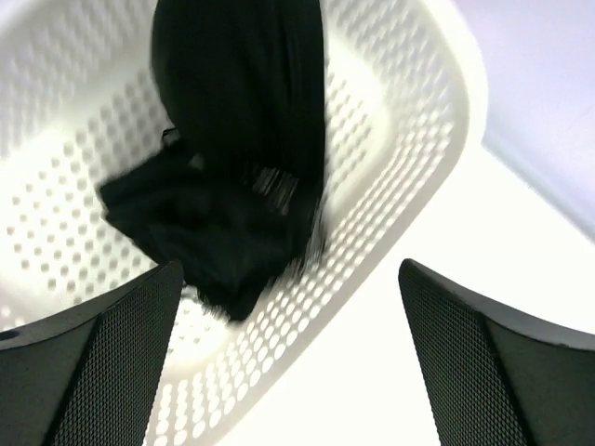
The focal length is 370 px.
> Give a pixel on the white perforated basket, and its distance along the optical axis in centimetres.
419,177, 26.2 centimeters
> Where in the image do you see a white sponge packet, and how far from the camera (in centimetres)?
I can't find the white sponge packet in this picture.
